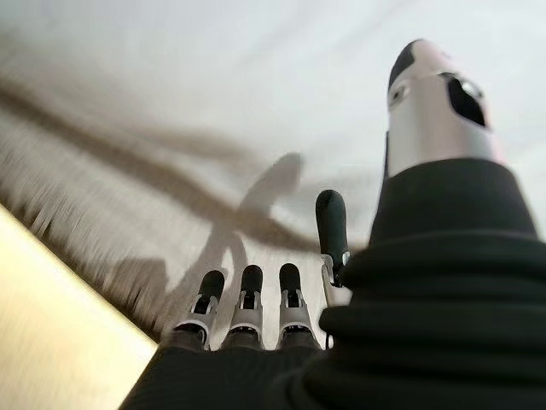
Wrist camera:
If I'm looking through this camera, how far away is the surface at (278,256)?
Depth: 8.6 in.
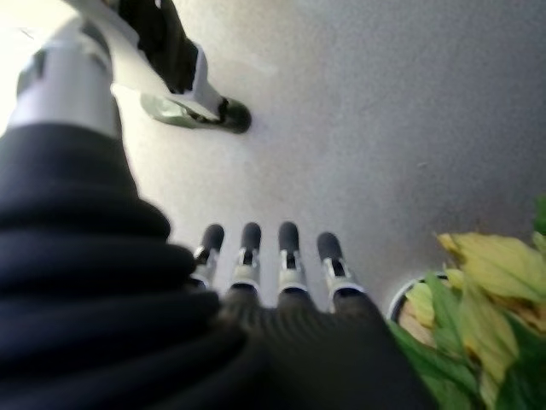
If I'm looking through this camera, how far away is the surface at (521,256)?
Depth: 10.6 in.
